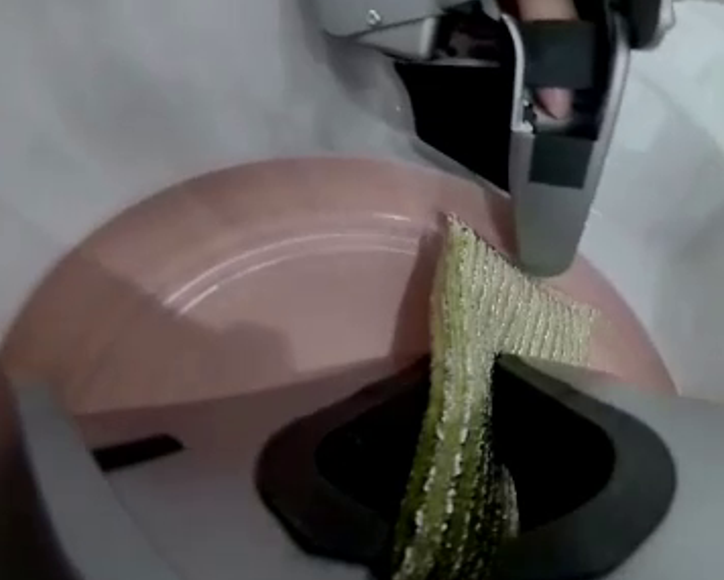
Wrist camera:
the scrubber located at column 458, row 430 depth: 3 inches
depth of the point at column 692, row 143: 4 inches
the point at column 369, row 1 depth estimate: 4 inches
depth to the plate located at column 210, row 287: 5 inches
the point at column 328, row 171 observed depth: 5 inches
